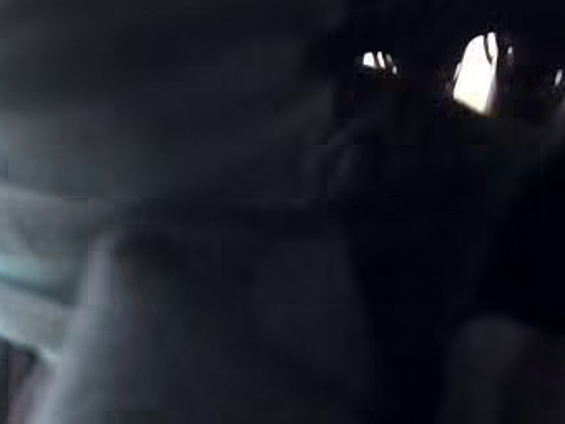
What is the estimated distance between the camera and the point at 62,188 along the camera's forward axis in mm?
71

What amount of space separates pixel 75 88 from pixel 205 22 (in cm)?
1.9

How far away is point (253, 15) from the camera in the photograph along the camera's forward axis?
2.81 inches

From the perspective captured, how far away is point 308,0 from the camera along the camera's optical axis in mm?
68

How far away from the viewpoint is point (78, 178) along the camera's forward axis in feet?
0.229

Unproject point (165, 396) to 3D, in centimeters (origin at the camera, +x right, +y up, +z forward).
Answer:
(-1.4, -2.2, 6.2)

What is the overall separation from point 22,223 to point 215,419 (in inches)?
1.42

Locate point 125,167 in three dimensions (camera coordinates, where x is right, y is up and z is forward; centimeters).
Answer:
(-2.0, 0.5, 6.9)

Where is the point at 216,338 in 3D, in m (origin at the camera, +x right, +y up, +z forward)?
(-0.009, -0.017, 0.070)

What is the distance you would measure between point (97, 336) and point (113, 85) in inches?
1.17

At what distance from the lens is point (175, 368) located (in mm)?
64

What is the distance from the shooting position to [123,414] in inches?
2.35

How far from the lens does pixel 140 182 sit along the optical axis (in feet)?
0.229

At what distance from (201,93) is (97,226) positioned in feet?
0.072

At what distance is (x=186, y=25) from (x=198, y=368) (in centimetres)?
4.3

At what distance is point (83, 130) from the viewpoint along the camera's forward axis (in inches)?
2.58

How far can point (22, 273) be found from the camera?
0.239ft
